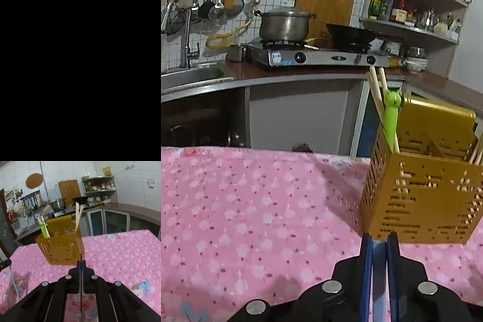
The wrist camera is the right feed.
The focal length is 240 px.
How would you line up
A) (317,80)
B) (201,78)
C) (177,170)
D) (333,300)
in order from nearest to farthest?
1. (333,300)
2. (177,170)
3. (201,78)
4. (317,80)

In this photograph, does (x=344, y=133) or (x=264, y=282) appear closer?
(x=264, y=282)

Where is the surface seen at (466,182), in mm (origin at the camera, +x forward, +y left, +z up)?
(235, -159, -22)

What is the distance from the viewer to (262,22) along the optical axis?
3.345ft

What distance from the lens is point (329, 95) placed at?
1.202 metres

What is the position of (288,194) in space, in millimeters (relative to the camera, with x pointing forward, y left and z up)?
(349, 50, -48)

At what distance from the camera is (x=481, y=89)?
1.422 meters

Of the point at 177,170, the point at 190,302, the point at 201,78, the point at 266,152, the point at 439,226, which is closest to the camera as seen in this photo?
the point at 190,302

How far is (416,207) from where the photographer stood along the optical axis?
0.839 feet

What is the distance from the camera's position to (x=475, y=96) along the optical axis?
3.997 ft

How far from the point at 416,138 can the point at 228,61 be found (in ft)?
4.200

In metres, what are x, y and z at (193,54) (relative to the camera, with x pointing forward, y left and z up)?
(1.043, 0.690, 0.544)

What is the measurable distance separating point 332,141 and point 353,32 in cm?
63.2

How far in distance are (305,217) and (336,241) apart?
55mm

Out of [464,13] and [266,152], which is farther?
[464,13]

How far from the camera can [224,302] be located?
0.200 m

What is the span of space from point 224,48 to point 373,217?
134.8cm

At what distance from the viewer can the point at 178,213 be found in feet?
0.957

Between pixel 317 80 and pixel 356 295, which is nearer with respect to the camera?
pixel 356 295

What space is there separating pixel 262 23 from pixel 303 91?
1.349 ft

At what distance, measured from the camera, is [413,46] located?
5.640ft

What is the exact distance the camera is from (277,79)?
3.046ft

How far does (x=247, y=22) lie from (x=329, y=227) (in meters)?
1.356
